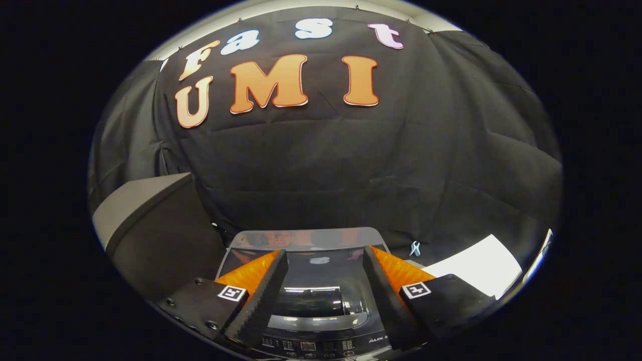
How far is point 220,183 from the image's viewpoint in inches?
33.26

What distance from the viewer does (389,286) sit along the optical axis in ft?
0.258

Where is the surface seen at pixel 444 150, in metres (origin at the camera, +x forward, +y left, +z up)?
(0.682, -0.634, 0.223)

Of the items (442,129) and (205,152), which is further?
(205,152)

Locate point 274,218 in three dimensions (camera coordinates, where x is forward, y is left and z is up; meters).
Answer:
(0.932, 0.303, -0.212)

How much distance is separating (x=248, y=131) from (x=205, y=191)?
0.612 metres

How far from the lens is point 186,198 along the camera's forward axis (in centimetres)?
23.8

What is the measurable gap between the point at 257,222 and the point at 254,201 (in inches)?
7.68

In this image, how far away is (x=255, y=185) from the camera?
0.825 m

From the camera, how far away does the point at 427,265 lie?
1000 millimetres

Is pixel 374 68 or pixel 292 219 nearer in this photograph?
pixel 374 68

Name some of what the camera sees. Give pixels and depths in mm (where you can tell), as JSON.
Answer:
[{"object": "box", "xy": [151, 225]}, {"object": "control panel", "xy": [311, 346]}, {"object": "small pale clip", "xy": [415, 248], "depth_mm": 987}, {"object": "sheet", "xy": [481, 267]}, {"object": "washer", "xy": [321, 301]}, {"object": "cloth wall", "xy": [350, 165], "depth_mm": 748}]

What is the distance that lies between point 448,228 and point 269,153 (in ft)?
3.950

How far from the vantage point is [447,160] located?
69.9 centimetres

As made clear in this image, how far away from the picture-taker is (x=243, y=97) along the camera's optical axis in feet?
1.908

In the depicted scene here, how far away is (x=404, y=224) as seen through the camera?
93.5 centimetres

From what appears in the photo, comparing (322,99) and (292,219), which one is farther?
(292,219)

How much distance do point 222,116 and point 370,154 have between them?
0.762m
